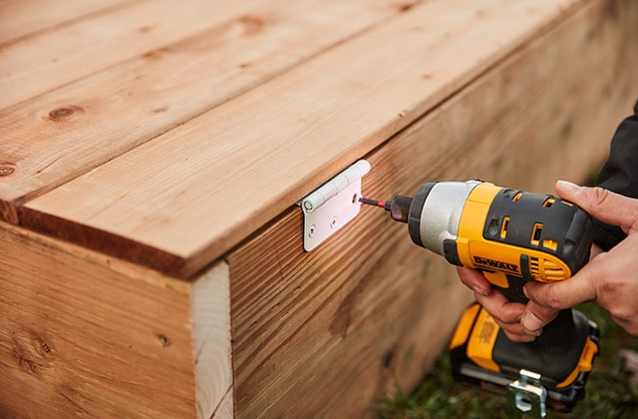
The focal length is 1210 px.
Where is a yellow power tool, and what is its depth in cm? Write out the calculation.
Pixel: (507, 266)
Endpoints: (464, 183), (565, 410)
Apparent size = √((565 − 464)² + (410 − 183)²) = 248 px
Real size ≈ 18.2 cm
Distance = focal length × real size ÷ apparent size = 1210 × 18.2 ÷ 248 = 88.8 cm
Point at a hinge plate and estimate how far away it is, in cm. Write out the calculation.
Pixel: (332, 205)
Endpoints: (303, 247), (366, 161)
Apparent size = √((366 − 303)² + (247 − 161)²) = 107 px
Real size ≈ 8.0 cm
Distance = focal length × real size ÷ apparent size = 1210 × 8.0 ÷ 107 = 90.5 cm
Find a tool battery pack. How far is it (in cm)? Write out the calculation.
Pixel: (525, 362)
Endpoints: (450, 350), (591, 368)
Apparent size = √((591 − 450)² + (368 − 350)²) = 142 px
Real size ≈ 12.2 cm
Distance = focal length × real size ÷ apparent size = 1210 × 12.2 ÷ 142 = 104.0 cm
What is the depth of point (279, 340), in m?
0.895
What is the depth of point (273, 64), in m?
1.060
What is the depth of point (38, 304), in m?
0.860
